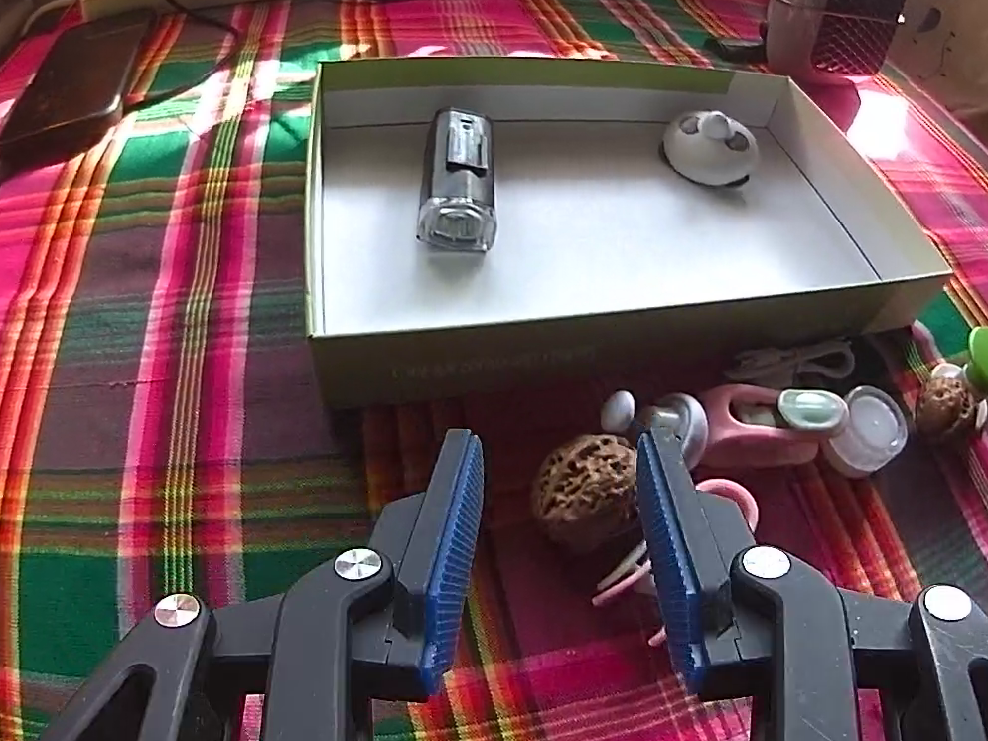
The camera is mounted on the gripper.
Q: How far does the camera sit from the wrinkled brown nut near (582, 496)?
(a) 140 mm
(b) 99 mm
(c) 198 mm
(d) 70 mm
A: (a) 140 mm
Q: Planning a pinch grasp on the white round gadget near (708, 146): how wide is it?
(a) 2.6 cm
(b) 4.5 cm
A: (b) 4.5 cm
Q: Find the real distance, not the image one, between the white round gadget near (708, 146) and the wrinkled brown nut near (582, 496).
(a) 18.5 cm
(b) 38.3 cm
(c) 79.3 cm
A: (a) 18.5 cm
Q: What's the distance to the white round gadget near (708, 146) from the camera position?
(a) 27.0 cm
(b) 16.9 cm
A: (a) 27.0 cm
